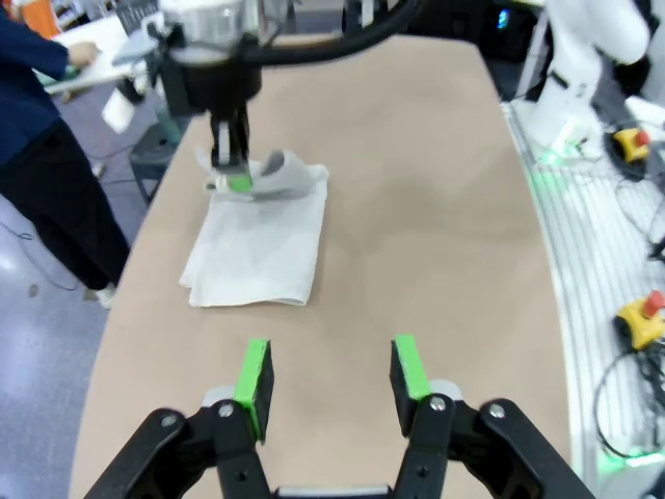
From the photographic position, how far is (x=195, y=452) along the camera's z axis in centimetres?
9.2

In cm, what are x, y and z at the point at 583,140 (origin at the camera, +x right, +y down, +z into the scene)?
(59.3, -27.1, 71.8)

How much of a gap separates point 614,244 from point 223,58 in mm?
786

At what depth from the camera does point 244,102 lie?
1.036ft

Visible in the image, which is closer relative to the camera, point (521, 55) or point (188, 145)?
point (188, 145)

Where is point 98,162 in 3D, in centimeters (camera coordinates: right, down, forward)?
(-143.6, -57.7, 196.6)

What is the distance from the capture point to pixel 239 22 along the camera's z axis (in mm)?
249

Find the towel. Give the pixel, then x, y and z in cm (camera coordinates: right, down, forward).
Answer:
(260, 244), at (-9.5, -1.6, 50.1)

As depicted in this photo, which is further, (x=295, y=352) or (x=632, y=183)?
(x=632, y=183)

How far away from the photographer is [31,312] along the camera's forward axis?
145.8 cm

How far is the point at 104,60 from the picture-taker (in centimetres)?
92.0

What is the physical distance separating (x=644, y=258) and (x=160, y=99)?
2724 mm

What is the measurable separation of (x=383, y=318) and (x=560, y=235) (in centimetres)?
45.9

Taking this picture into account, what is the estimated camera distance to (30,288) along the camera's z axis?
1533mm

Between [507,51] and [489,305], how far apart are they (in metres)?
2.318

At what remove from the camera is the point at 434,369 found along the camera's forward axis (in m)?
0.400

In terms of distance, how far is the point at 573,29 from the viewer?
0.531 m

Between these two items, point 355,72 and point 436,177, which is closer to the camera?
point 436,177
